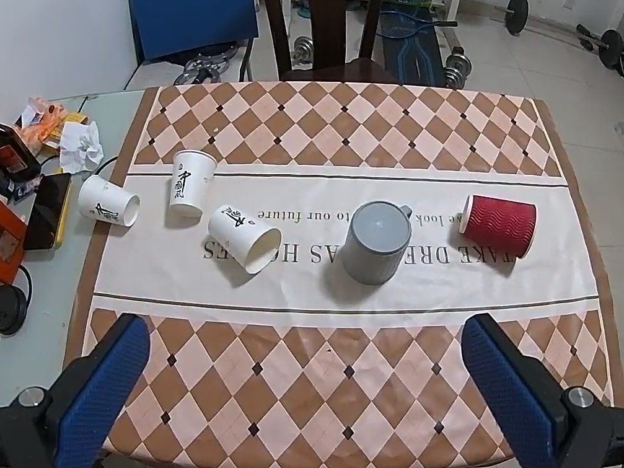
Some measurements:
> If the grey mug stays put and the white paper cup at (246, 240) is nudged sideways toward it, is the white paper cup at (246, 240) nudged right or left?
right
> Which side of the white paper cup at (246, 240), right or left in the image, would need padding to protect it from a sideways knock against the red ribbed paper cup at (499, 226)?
right
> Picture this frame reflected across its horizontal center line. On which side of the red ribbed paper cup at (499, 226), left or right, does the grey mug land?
left
